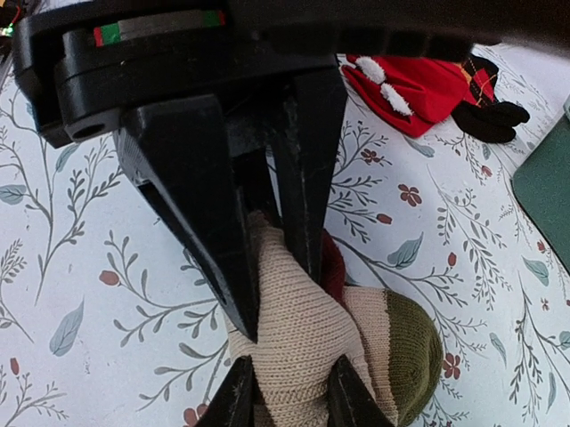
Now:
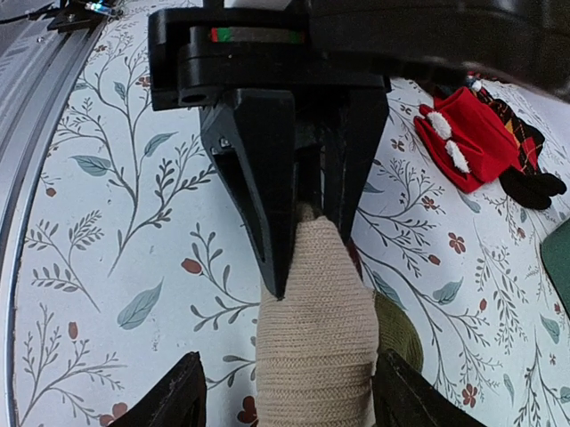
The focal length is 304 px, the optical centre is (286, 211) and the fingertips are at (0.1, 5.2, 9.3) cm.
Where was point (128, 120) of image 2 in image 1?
[40, 139]
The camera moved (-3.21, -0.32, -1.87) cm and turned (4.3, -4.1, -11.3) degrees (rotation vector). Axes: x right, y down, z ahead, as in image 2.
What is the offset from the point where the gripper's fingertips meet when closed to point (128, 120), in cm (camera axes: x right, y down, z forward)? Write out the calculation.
Same point in image 1: (40, 139)
Lens distortion: too large to triangulate
Depth by eye: about 19.1 cm
Right of the camera: about -11.3 cm
Down from the camera: about -6.5 cm
Offset = (right, down, depth) - fingertips = (-11.3, -6.5, 19.1) - (0.1, 5.2, 9.3) = (-11.4, -11.7, 9.8) cm
Between the fingers? no
